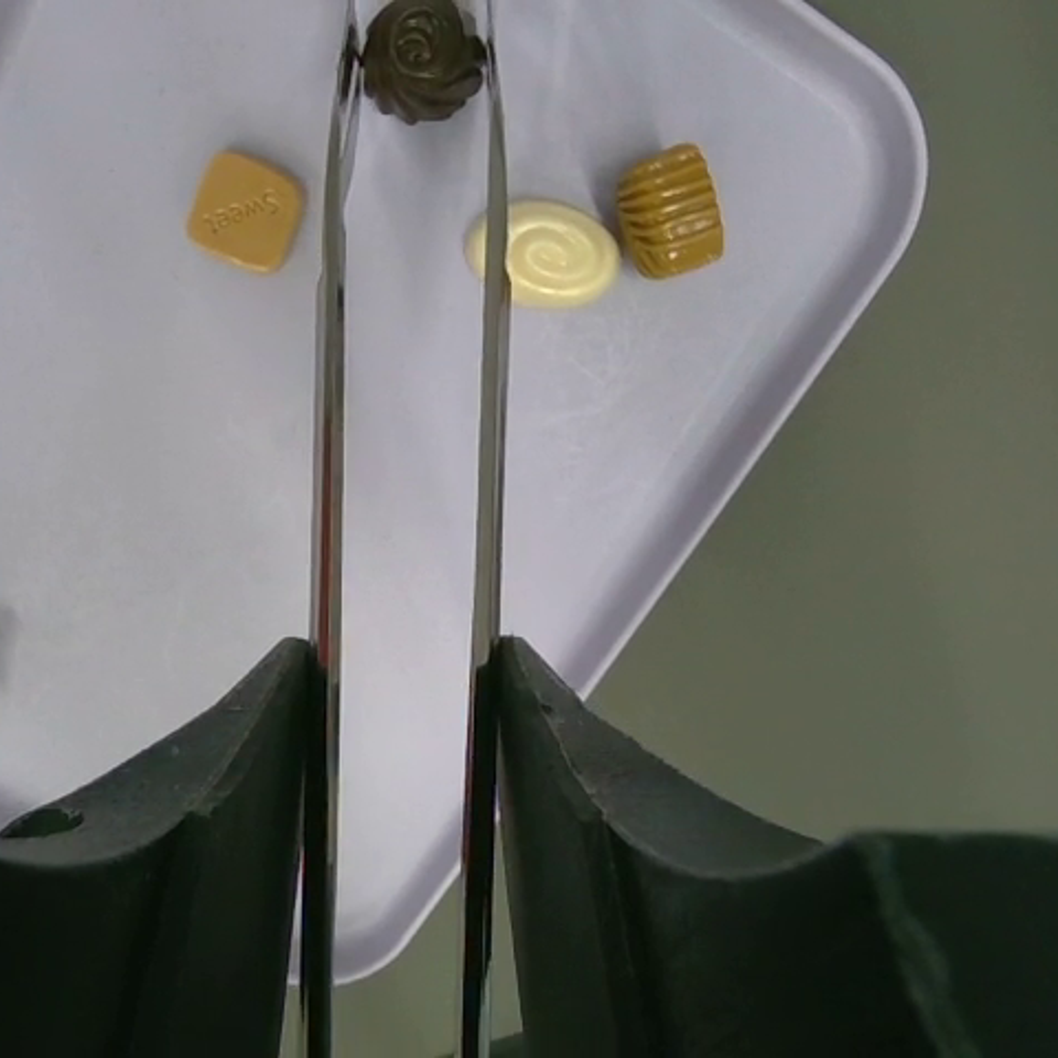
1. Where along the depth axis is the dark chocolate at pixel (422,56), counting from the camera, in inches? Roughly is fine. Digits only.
8
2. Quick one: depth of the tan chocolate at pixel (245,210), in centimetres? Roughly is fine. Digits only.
21
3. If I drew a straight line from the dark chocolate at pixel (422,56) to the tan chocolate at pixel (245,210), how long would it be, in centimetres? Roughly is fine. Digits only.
6
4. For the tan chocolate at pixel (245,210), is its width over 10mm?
yes
